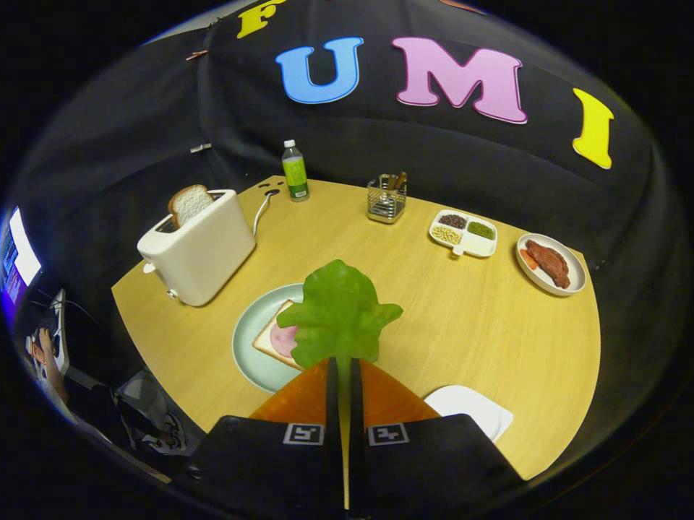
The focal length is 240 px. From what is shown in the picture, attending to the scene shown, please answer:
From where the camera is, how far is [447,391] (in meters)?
0.242

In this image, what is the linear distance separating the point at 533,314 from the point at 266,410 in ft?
1.429

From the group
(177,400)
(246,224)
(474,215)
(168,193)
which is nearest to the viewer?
(177,400)

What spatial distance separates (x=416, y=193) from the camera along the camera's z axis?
0.699 metres

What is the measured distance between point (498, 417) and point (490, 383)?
6.4 cm

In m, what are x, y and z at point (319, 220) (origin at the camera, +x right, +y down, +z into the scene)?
(-0.072, -0.117, 0.602)

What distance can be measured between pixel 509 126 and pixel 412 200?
392mm

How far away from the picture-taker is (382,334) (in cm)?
33.7

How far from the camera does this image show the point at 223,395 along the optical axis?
25.6 centimetres

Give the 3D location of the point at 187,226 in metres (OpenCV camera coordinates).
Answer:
(-0.262, -0.066, 0.324)

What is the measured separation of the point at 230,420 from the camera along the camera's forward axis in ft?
0.194

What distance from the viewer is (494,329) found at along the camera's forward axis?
0.310 m

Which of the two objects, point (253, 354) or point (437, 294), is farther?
point (437, 294)

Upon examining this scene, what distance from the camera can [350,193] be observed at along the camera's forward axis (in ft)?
2.355

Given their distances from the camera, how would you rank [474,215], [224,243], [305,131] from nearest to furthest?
1. [224,243]
2. [474,215]
3. [305,131]

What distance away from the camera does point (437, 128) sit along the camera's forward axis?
1.690 ft

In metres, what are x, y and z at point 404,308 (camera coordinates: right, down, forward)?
(0.094, 0.091, 0.371)

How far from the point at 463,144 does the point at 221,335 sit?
74.7 centimetres

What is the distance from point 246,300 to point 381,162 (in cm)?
59.2

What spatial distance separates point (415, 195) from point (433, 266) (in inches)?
14.36

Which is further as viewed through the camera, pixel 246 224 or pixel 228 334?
pixel 246 224

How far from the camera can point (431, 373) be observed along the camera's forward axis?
10.86 inches

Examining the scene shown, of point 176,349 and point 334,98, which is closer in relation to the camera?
point 176,349
